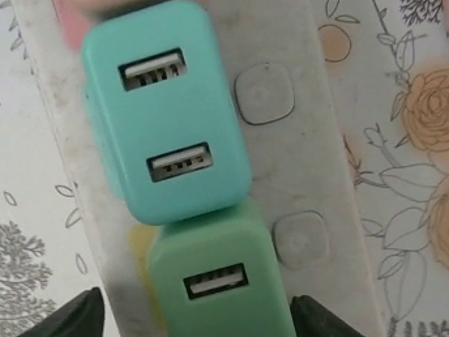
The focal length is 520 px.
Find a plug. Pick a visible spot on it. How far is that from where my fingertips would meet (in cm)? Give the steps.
Where the fingertips would meet: at (194, 305), depth ≈ 14.9 cm
Plug: at (162, 111), depth ≈ 9.7 cm
Ahead = object depth − fingertip depth = 9.7 − 14.9 = -5.2 cm
Right of the fingertips ≈ -0.6 cm
Down from the fingertips ≈ -4.3 cm
Total distance = √(ahead² + right² + down²) = √((-5.2)² + (-0.6)² + (-4.3)²) = 6.8 cm
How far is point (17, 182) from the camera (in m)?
0.18
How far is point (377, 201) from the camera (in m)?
0.17
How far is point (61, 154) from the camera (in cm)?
14.4
